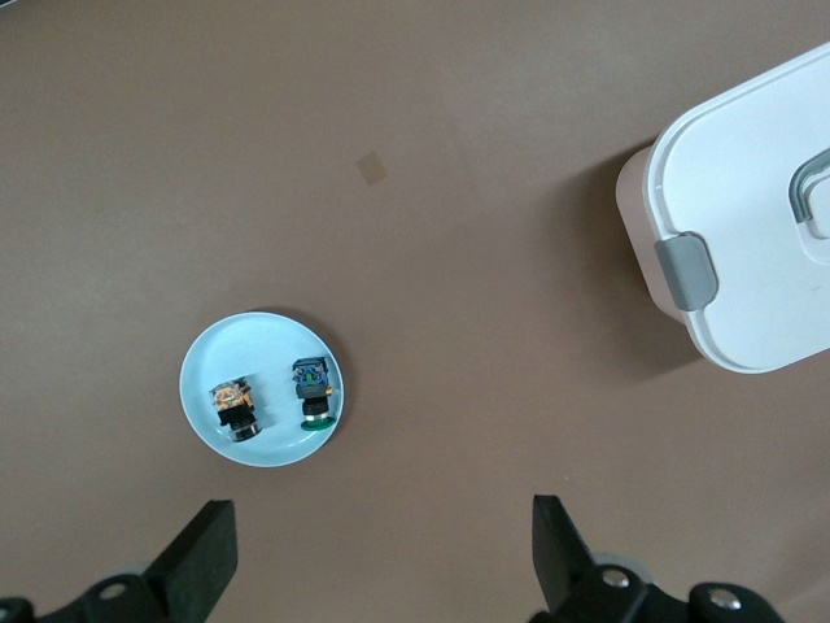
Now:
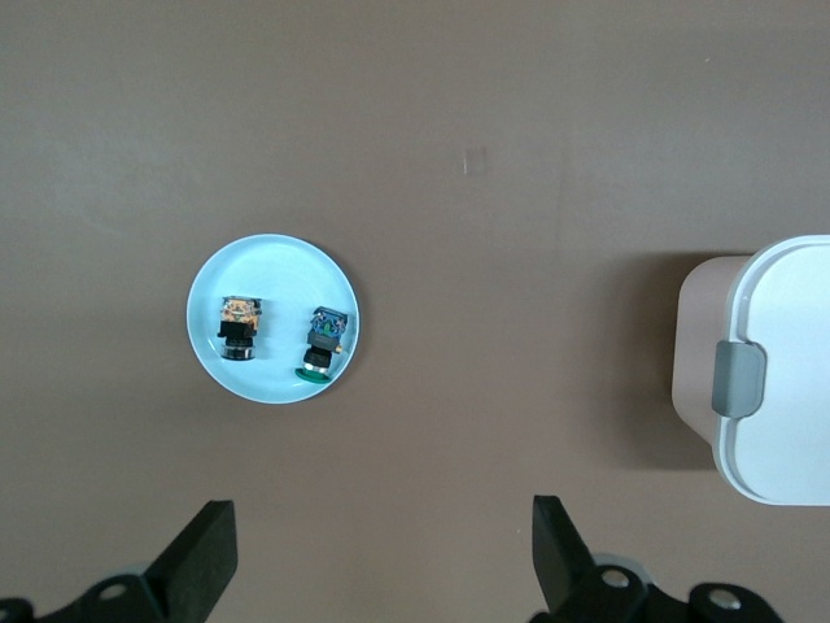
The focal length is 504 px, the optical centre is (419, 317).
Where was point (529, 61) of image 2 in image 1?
[377, 53]
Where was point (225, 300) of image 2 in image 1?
[212, 393]
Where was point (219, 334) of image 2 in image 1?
[222, 423]
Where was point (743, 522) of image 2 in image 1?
[777, 381]
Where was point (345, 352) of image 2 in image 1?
[337, 390]
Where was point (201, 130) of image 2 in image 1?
[123, 255]
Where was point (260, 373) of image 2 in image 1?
[273, 439]
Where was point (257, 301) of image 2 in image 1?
[241, 381]
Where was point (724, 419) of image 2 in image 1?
[691, 314]
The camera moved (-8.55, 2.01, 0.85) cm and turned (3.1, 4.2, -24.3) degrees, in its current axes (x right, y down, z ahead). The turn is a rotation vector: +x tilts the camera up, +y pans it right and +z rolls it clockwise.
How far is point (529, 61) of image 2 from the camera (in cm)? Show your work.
Match in image 1: (377, 53)
Lens distortion: small
Corrected for the turn = (377, 53) rotated by (-3.1, -4.2, 24.3) degrees = (447, 84)
Disparity in x = 447 - 529 = -82 px
Pixels from centre = 447 - 419 = 28 px
Depth = (focal length · move right - pixels from centre · move ahead) / disparity = (504 · (-8.55) - 28 · 0.85) / (-82) = (-4309.2 - 23.8) / (-82) = -4333 / (-82) = 52.8 cm
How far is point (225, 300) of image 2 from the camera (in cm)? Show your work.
Match in image 1: (212, 393)
Lens distortion: small
Corrected for the turn = (212, 393) rotated by (-3.1, -4.2, 24.3) degrees = (148, 319)
Disparity in x = 148 - 225 = -77 px
Pixels from centre = 148 - 419 = -271 px
Depth = (focal length · move right - pixels from centre · move ahead) / disparity = (504 · (-8.55) - (-271) · 0.85) / (-77) = (-4309.2 - (-230.35)) / (-77) = -4078.85 / (-77) = 53.0 cm
